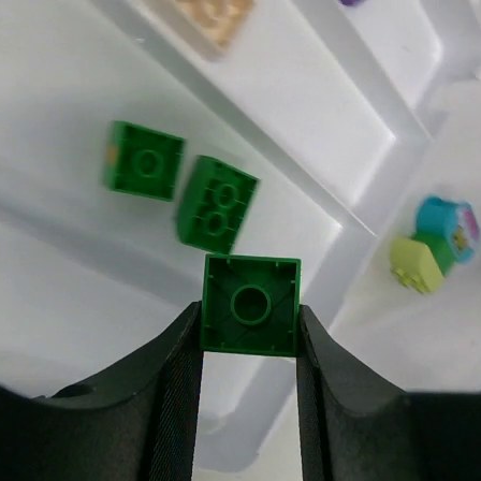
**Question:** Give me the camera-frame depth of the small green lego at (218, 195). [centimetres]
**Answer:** Its depth is about 23.1 cm.

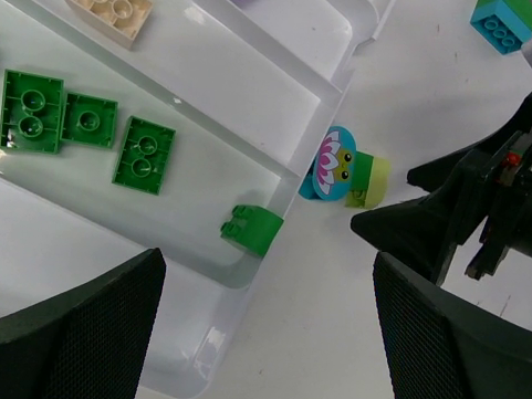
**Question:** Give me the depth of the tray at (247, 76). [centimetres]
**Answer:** Its depth is about 35.1 cm.

